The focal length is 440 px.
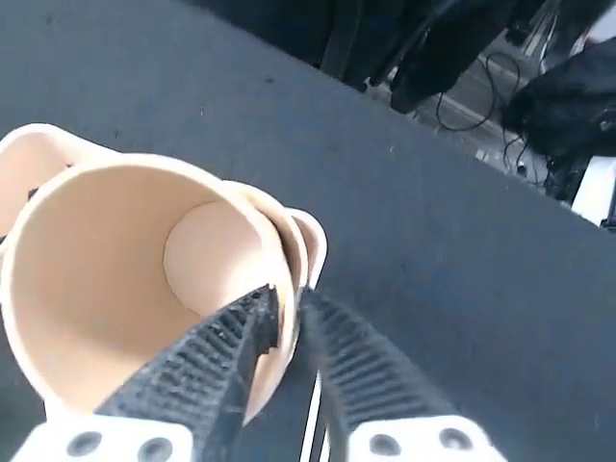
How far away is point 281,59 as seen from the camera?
0.403 m

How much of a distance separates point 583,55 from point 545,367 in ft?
3.369

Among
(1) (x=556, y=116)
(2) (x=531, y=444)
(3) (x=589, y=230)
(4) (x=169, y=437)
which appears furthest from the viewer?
(1) (x=556, y=116)

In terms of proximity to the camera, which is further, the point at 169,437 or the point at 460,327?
the point at 460,327

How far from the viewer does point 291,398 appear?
0.994 ft

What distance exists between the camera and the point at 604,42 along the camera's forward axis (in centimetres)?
102.2

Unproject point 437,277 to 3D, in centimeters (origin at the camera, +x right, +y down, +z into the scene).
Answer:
(10.5, 4.1, 34.1)

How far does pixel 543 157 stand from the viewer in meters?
1.172

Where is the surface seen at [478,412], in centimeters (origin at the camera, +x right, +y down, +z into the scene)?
(12.5, 13.3, 31.1)

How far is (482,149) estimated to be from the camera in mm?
1183

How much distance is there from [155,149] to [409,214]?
0.215 m

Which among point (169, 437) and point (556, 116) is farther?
point (556, 116)

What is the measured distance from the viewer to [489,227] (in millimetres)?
360

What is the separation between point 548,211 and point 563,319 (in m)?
0.090

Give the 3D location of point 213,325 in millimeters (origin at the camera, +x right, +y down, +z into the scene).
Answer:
(-22, 25, 106)

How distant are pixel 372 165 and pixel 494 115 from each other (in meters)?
1.009

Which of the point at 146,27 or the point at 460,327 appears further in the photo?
the point at 146,27

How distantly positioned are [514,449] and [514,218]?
0.570 feet

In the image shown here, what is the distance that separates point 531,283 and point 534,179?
92.8 centimetres

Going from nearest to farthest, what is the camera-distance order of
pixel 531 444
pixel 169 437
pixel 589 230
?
pixel 169 437
pixel 531 444
pixel 589 230

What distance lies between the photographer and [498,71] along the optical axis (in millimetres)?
1279

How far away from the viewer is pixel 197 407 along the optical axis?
0.084 meters

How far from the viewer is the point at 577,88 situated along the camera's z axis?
3.436 feet
